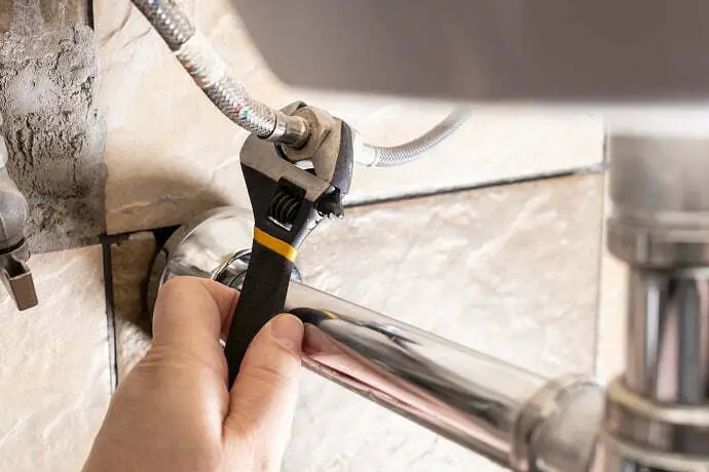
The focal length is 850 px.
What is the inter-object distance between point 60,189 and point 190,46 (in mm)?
120

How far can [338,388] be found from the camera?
0.52 meters

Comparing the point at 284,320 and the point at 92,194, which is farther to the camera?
the point at 92,194

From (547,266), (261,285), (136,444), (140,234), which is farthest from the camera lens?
(547,266)

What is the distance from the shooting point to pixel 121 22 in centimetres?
40

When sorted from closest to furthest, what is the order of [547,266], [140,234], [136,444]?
[136,444] < [140,234] < [547,266]

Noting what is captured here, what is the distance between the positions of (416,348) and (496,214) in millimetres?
271

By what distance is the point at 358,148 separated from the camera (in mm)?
402

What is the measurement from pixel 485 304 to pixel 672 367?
371 mm

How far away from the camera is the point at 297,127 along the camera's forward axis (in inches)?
14.7

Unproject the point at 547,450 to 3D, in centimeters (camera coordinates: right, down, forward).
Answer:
(6, 6, 25)

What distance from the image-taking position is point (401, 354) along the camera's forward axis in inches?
12.2

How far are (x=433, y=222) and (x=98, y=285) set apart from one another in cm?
21

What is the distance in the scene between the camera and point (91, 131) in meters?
0.41

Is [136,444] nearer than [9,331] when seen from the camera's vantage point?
Yes

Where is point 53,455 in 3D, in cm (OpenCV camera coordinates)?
(-15, 11, 43)

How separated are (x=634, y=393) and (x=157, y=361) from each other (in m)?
0.19

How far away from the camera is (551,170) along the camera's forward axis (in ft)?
1.93

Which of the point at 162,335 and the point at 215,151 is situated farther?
the point at 215,151

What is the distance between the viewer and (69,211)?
411 mm

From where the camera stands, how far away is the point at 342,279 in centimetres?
50

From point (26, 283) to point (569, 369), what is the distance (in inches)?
16.4

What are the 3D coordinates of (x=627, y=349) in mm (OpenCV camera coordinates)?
(69, 29, 216)
